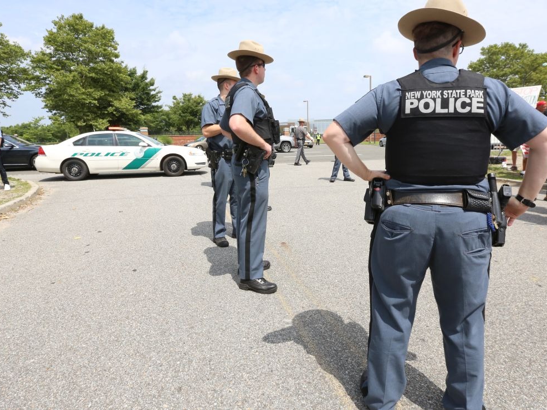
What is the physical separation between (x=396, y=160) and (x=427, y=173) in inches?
6.1

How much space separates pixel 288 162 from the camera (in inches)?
689

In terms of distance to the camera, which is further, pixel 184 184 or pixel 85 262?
pixel 184 184

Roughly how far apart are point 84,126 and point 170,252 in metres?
36.1

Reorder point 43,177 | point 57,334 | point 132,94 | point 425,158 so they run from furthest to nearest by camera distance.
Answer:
point 132,94, point 43,177, point 57,334, point 425,158

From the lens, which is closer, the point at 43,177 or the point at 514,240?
the point at 514,240

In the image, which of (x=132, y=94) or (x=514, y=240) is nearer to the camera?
(x=514, y=240)

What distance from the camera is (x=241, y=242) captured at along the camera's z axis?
11.1ft

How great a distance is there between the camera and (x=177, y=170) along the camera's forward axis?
1213 cm

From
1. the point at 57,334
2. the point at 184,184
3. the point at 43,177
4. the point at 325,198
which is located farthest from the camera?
the point at 43,177

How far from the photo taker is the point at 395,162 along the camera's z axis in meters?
1.71

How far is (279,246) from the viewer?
479 centimetres

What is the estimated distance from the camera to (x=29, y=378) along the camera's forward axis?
2254mm

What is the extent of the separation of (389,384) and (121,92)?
41.3m

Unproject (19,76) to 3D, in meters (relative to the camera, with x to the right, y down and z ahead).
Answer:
(-21.57, -10.90, 32.37)

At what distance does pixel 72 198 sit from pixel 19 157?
826 cm

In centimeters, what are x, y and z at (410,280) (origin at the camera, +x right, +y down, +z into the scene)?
(63, 35, 169)

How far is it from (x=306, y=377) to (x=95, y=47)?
38.4 meters

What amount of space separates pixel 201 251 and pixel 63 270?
1477mm

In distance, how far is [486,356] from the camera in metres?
2.33

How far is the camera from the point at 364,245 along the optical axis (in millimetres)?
4680

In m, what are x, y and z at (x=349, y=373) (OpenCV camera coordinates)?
(0.46, 1.01, 2.21)

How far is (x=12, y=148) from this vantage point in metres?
14.5
